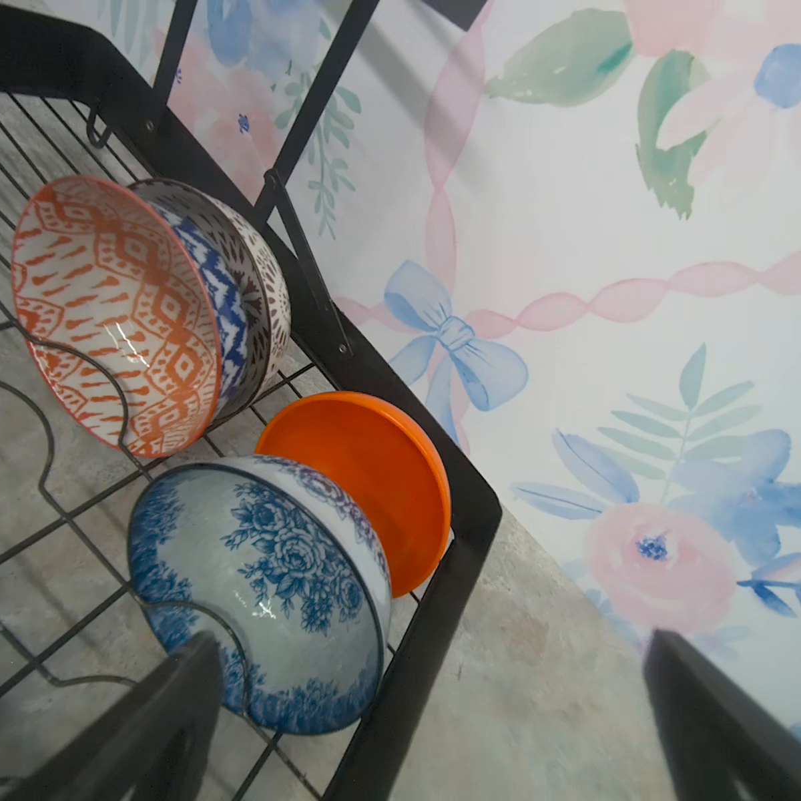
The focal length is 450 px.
If the camera wanted to lean toward the orange-patterned bowl at (113, 312), which way would it lean, right or left?
=> Left.
If an object sitting exactly at the photo's centre swapped places with the blue floral bowl at (273, 575), which way would the blue floral bowl at (273, 575) move, left or right?
=> Right.
Should a planner that only sees the left half of the picture be able to grasp the orange-patterned bowl at (113, 312)?
=> Yes.
